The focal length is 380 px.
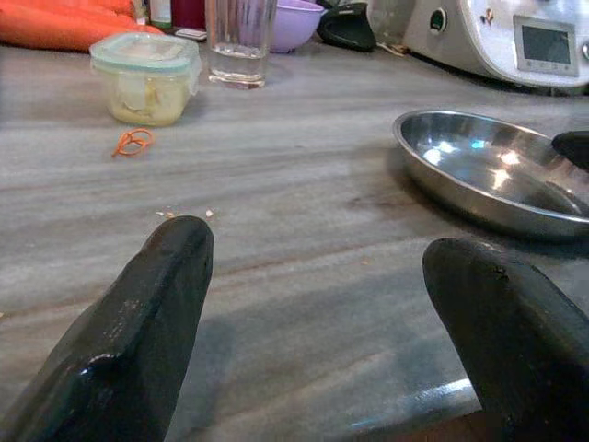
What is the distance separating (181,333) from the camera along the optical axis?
0.253 ft

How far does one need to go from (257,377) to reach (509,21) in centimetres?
61.8

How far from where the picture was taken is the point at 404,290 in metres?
0.161

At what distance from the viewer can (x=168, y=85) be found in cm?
25.3

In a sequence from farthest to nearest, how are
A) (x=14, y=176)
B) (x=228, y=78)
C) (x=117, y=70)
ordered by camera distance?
(x=228, y=78)
(x=117, y=70)
(x=14, y=176)

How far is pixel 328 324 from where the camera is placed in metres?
0.139

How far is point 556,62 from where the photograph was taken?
55.4 cm

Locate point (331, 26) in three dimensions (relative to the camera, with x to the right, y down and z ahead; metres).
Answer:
(0.055, -0.325, 0.623)

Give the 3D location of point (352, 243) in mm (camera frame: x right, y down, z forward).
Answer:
(26, 11, 182)

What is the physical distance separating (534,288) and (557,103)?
22.87 inches

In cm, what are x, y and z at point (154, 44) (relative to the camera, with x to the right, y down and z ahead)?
(-10.6, -12.9, 27.2)

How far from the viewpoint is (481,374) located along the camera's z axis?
78mm

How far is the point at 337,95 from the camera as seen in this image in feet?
1.290

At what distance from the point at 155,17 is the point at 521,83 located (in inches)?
20.72

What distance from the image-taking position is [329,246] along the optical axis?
17.8 centimetres

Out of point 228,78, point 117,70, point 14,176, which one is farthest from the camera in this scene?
point 228,78

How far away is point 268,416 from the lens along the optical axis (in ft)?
0.357

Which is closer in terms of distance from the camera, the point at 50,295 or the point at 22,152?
the point at 50,295

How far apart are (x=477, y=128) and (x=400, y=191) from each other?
11.2 cm

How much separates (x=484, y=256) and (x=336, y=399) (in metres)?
0.066

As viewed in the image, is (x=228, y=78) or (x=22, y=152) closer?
(x=22, y=152)

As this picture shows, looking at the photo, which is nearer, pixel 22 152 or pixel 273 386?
pixel 273 386

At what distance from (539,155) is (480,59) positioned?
0.316m
